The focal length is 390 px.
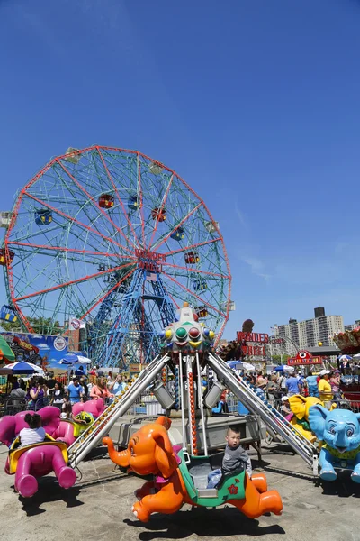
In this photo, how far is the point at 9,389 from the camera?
1593cm

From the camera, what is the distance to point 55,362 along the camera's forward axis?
23719 millimetres

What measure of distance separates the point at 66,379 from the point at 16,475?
15.6 meters

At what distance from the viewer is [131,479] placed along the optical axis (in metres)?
6.71

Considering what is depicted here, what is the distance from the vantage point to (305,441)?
22.1 feet

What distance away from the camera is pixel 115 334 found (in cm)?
2681

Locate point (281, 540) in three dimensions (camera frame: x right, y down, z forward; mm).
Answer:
(1076, 2864, 4168)

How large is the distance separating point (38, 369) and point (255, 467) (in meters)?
10.1

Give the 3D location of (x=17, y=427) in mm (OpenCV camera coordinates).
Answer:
(-2665, 2576, 6434)

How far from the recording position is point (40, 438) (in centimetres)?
570

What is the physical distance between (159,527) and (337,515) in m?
2.19

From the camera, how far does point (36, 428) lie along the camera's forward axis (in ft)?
18.9

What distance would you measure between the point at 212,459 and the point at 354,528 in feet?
5.89

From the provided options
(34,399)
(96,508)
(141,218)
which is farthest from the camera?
(141,218)

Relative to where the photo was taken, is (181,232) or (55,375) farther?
(181,232)

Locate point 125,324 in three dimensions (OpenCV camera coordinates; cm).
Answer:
(-377, 371, 2717)

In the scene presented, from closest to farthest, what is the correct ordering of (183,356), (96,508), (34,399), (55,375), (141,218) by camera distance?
(96,508) < (183,356) < (34,399) < (55,375) < (141,218)

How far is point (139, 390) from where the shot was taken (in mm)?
6996

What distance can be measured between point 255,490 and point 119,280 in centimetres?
2452

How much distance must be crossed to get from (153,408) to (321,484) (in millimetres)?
4891

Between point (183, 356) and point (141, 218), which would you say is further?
point (141, 218)

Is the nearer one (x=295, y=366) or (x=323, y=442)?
(x=323, y=442)

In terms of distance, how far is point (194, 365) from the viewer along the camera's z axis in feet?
23.1
